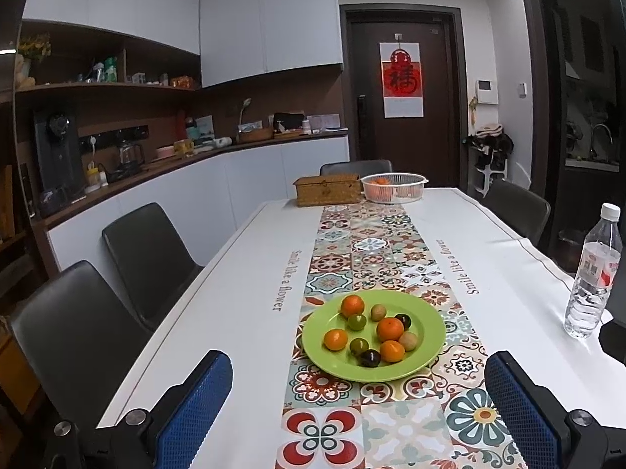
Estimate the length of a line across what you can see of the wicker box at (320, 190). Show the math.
True size ≈ 25.3 cm
Edge pixels: (297, 192), (360, 187)
Size in the image = √((360 − 297)² + (192 − 187)²) = 63 px
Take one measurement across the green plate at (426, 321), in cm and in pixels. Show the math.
True size ≈ 22.0 cm
Edge pixels: (301, 339), (445, 332)
Size in the image = √((445 − 301)² + (339 − 332)²) = 144 px
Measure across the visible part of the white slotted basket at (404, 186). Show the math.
True size ≈ 23.4 cm
Edge pixels: (364, 190), (423, 186)
Size in the image = √((423 − 364)² + (190 − 186)²) = 59 px
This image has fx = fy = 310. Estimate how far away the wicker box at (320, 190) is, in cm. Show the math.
Depth = focal length × true size / size in the image = 310 × 25.3 / 63 = 124.5 cm
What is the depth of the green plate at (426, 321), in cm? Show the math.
Depth = focal length × true size / size in the image = 310 × 22.0 / 144 = 47.4 cm
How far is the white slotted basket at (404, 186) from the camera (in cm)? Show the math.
Depth = focal length × true size / size in the image = 310 × 23.4 / 59 = 122.9 cm
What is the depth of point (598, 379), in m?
0.331
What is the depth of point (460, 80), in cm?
207.2
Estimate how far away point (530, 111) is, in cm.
168.2
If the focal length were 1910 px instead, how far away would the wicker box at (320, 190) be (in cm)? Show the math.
Depth = focal length × true size / size in the image = 1910 × 25.3 / 63 = 767.0 cm
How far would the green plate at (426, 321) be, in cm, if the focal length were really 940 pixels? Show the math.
Depth = focal length × true size / size in the image = 940 × 22.0 / 144 = 143.6 cm
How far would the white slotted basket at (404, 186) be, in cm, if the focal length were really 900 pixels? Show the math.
Depth = focal length × true size / size in the image = 900 × 23.4 / 59 = 356.9 cm
